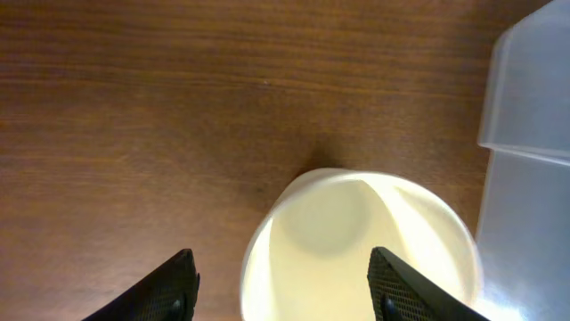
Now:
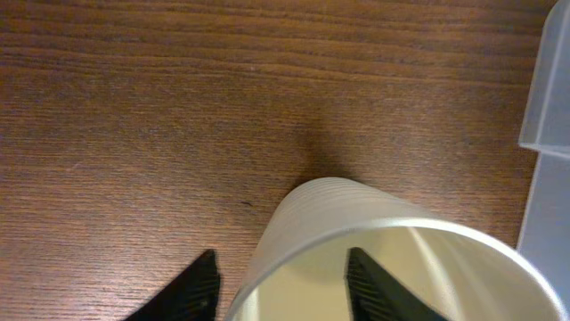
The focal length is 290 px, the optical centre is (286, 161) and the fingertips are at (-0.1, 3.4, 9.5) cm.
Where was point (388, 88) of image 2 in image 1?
[373, 99]
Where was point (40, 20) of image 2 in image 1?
[103, 44]
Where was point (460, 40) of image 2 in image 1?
[428, 62]
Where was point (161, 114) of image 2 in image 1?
[193, 118]
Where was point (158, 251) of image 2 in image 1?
[185, 230]
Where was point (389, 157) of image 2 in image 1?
[374, 153]
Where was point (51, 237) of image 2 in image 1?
[100, 217]
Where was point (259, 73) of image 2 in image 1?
[271, 86]
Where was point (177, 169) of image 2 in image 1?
[204, 162]
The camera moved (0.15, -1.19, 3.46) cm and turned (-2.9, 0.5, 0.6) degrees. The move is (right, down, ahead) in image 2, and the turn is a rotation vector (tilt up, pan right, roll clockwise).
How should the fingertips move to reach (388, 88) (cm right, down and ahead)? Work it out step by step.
Same point in image 1: (373, 99)
Lens distortion: small, but the shift is too small to rely on once the turn is undone
Depth: about 13.6 cm
Right of the camera = (x - centre x) * depth / focal length = (388 - 286) * 13.6 / 290 = 4.8 cm
Down from the camera = (y - centre y) * depth / focal length = (88 - 161) * 13.6 / 290 = -3.4 cm
Offset = (right, down, depth) - fingertips = (4.8, -3.4, 13.6) - (-0.1, 3.4, 9.5) = (4.9, -6.8, 4.1) cm
Between the fingers? no
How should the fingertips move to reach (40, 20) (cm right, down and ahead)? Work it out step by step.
Same point in image 1: (103, 44)
Lens distortion: small
With the camera's turn undone = (103, 44) rotated by (2.9, -0.5, -0.6) degrees = (94, 28)
Shift in x = 94 - 40 = 54 px
Pixels from centre = 94 - 286 = -192 px
Depth = (focal length * move right - pixels from centre * move ahead) / shift = (290 * 0.15 - (-192) * 3.46) / 54 = (43.5 - (-664.32)) / 54 = 707.82 / 54 = 13.1 cm
Right of the camera: about -11.2 cm
Down from the camera: about -6.5 cm
Offset = (right, down, depth) - fingertips = (-11.2, -6.5, 13.1) - (-0.1, 3.4, 9.5) = (-11.1, -9.9, 3.6) cm
Between the fingers? no
